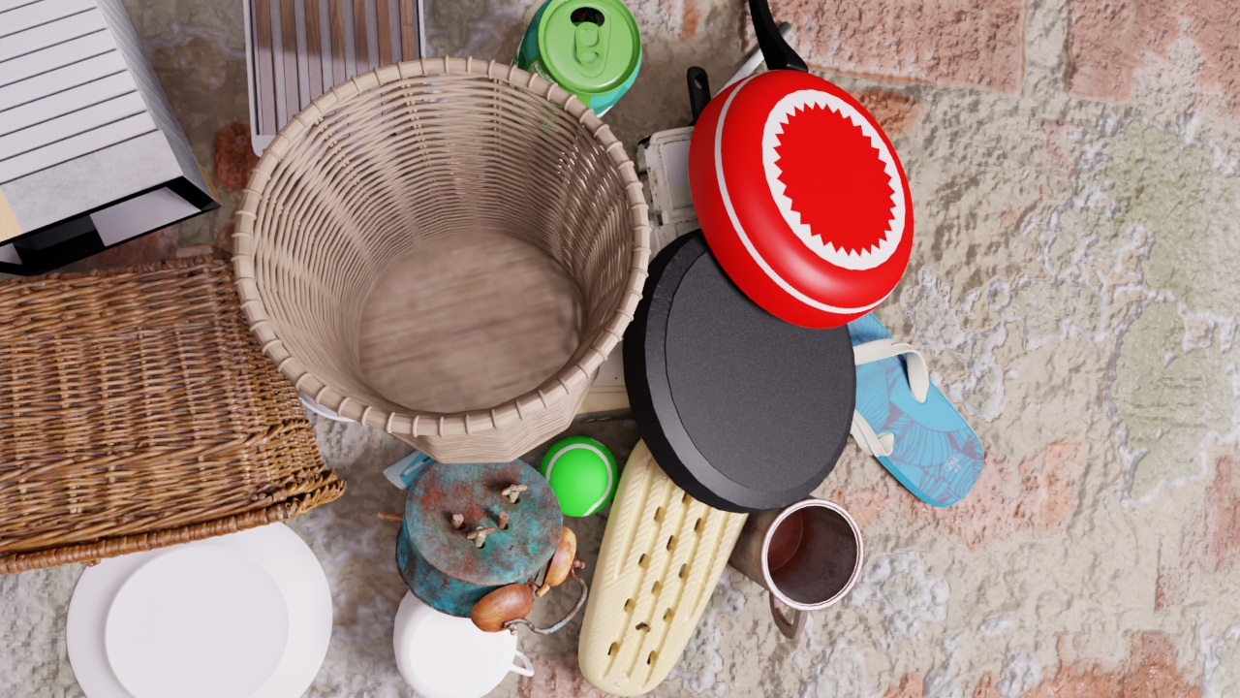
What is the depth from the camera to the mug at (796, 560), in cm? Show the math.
Edge pixels: (753, 581), (847, 510)
Real size across the line of sight ≈ 10.0 cm
Apparent size = √((847 − 753)² + (581 − 510)²) = 118 px
Focal length ≈ 890 px
Distance = focal length × real size / apparent size = 890 × 10.0 / 118 = 75.4 cm
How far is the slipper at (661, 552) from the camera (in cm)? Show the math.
Edge pixels: (686, 493), (600, 690)
Real size across the line of sight ≈ 17.9 cm
Apparent size = √((686 − 600)² + (690 − 493)²) = 215 px
Distance = focal length × real size / apparent size = 890 × 17.9 / 215 = 74.1 cm
